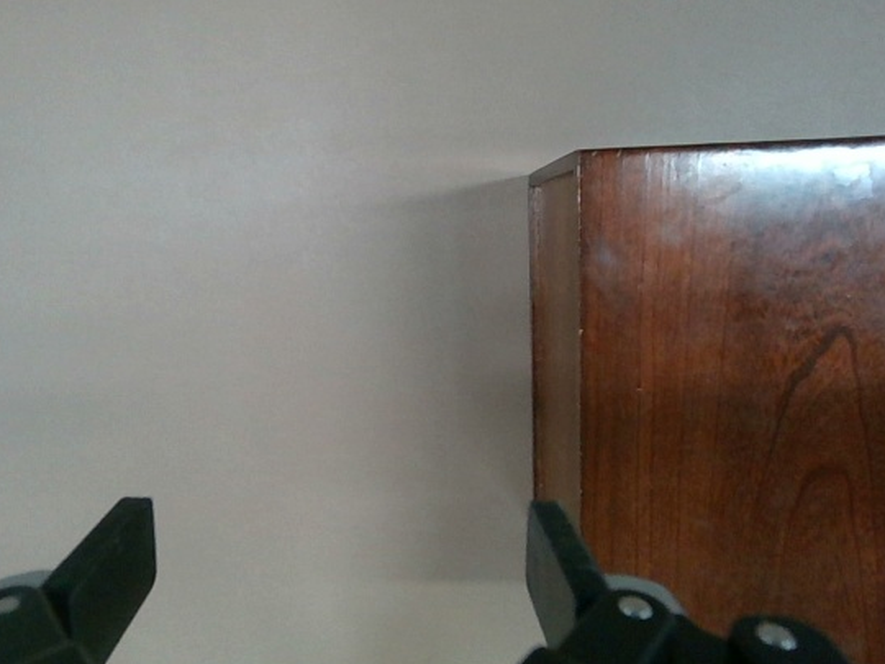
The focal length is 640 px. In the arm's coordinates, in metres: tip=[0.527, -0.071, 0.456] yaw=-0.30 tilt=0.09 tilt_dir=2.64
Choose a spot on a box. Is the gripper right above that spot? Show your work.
Box: at (736, 386)
Where the gripper would land: (414, 324)
Error right in the picture ~ 0.212 m
Error up in the picture ~ -0.015 m
Picture right, in the arm's axes = (cos(yaw), sin(yaw)) = (cos(-0.30), sin(-0.30)) = (0.955, -0.296)
Picture up, in the arm's axes = (-sin(yaw), cos(yaw)) = (0.296, 0.955)
Move = error right * picture right + error up * picture up = 0.212 * (0.955, -0.296) + (-0.015) * (0.296, 0.955) = (0.198, -0.077) m
Goal = tip + move = (0.527, -0.071) + (0.198, -0.077) = (0.725, -0.148) m
Distance to move = sqrt(0.198**2 + (-0.077)**2) = 0.212 m
Lined up (within 0.02 m)? 0.212 >= 0.02, so no
